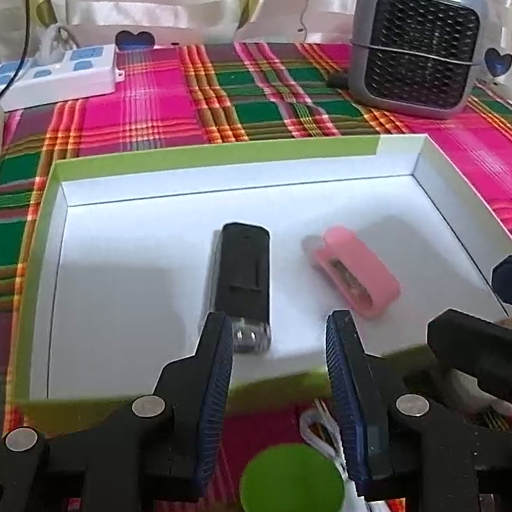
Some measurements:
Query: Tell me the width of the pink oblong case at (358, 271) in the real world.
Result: 3 cm
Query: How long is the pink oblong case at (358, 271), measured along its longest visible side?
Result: 5 cm
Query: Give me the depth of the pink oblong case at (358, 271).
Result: 20 cm
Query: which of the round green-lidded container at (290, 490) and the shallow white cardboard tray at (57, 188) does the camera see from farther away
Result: The shallow white cardboard tray
